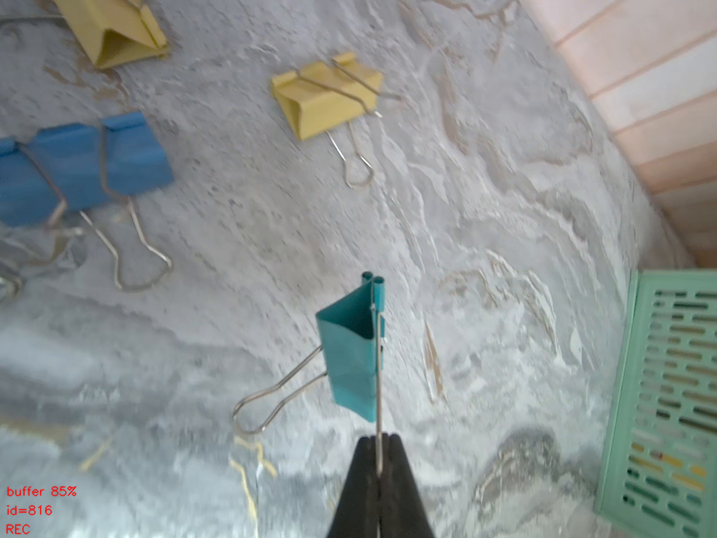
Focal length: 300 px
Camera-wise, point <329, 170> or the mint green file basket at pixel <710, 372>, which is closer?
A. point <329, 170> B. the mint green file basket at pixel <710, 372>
A
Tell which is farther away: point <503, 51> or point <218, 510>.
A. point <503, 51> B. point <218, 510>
A
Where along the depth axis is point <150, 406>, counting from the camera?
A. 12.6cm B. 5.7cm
A
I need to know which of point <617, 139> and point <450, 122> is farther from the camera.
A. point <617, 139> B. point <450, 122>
A
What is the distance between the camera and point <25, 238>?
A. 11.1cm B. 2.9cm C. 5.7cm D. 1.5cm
A
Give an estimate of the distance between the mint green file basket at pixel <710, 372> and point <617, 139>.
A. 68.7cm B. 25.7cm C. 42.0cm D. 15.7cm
B
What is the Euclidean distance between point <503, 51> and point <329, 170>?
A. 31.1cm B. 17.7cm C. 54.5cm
B
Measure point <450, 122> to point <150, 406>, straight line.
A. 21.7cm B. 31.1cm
A
